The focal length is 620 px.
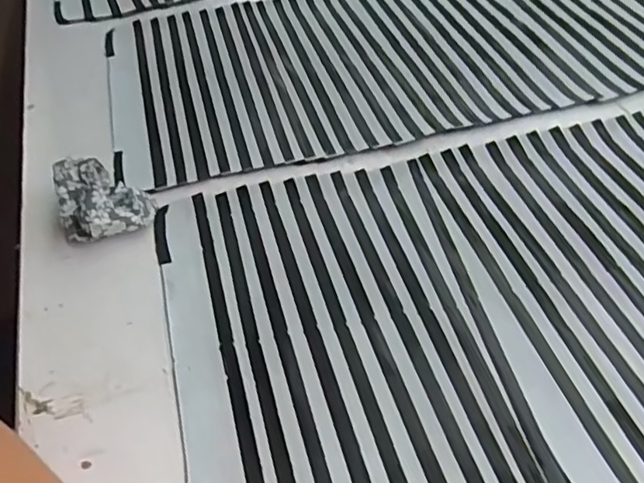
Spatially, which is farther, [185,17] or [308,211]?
[185,17]

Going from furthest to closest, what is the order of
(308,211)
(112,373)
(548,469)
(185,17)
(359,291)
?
(185,17)
(308,211)
(359,291)
(112,373)
(548,469)

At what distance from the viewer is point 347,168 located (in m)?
0.449

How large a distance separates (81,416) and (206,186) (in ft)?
0.582

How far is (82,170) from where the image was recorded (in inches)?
16.30

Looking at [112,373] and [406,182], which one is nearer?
[112,373]

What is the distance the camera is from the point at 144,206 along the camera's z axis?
414 mm

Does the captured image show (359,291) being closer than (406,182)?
Yes

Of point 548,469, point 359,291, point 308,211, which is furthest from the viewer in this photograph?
point 308,211

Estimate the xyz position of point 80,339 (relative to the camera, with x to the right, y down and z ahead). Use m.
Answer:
(-0.138, 0.056, 0.357)

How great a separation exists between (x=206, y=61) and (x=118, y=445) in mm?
392

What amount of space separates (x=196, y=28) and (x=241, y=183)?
0.793 feet

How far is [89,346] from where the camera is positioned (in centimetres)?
35.4

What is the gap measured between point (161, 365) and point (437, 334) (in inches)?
6.07

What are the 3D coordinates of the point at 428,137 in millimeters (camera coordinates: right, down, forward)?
(79, -77, 464)

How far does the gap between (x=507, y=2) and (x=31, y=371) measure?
0.516 meters

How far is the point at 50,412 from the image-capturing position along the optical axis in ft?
1.069

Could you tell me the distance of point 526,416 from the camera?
1.028 feet

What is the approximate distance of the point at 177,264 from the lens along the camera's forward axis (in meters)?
0.393

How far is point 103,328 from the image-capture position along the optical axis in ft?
1.188

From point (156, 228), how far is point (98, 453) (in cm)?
15.3

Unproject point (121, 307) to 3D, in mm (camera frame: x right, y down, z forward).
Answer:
(-119, 39, 372)

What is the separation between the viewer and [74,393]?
0.334 m
